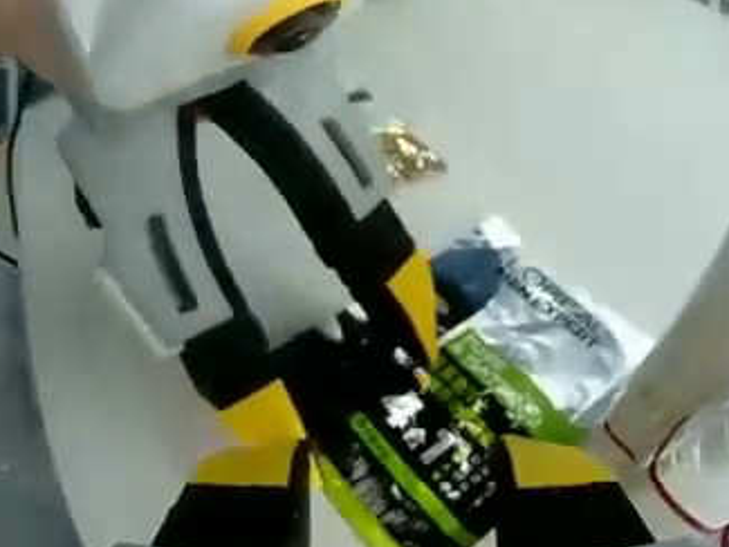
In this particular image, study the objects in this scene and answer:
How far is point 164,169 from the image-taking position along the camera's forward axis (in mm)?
115

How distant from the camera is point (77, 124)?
10.2cm

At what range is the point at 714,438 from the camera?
0.259ft

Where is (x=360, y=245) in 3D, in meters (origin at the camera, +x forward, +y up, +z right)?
(0.159, 0.009, -0.002)

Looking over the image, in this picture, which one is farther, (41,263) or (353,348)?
(41,263)

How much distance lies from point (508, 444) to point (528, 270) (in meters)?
0.159

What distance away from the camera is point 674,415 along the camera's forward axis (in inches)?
4.36

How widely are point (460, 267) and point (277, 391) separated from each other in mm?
135

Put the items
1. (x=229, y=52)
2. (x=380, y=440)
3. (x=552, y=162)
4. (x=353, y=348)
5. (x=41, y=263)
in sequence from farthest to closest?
(x=552, y=162) → (x=41, y=263) → (x=353, y=348) → (x=380, y=440) → (x=229, y=52)

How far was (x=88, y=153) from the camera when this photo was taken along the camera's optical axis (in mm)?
103

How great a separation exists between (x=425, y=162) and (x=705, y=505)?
0.258 meters

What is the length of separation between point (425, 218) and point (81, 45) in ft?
0.706

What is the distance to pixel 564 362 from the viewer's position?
0.202 m

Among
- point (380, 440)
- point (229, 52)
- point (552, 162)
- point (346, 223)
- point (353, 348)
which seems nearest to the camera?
point (229, 52)

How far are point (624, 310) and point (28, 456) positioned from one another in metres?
0.306

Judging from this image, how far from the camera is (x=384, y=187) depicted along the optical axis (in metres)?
0.164

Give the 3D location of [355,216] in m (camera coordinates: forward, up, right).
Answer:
(0.158, 0.019, -0.003)

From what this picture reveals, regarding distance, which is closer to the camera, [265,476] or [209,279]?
[265,476]

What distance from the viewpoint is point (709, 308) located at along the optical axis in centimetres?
9.9

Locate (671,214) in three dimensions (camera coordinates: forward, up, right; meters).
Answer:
(0.271, 0.037, 0.206)

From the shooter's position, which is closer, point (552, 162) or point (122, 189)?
point (122, 189)

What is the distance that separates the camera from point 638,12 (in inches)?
22.84
